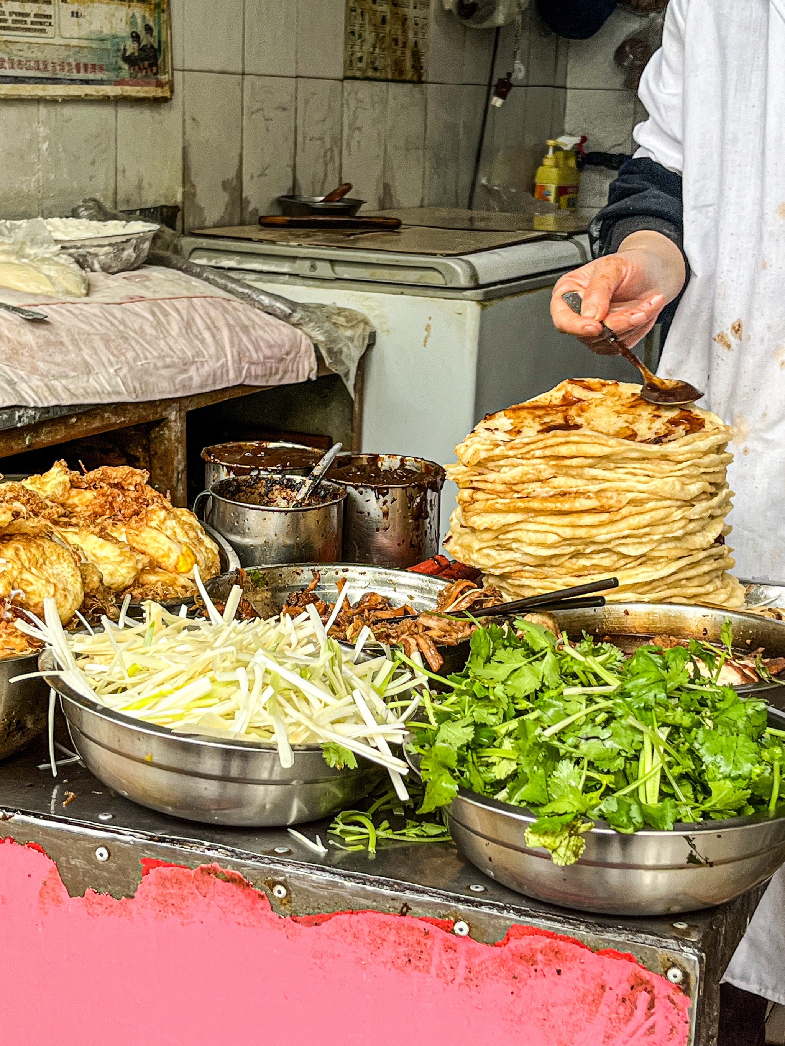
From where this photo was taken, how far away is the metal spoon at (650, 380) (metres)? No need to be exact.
1.5 m
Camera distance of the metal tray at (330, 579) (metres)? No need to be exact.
1.5 m
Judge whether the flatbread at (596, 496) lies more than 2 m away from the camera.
nope
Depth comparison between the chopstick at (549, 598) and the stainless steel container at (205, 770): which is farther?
the chopstick
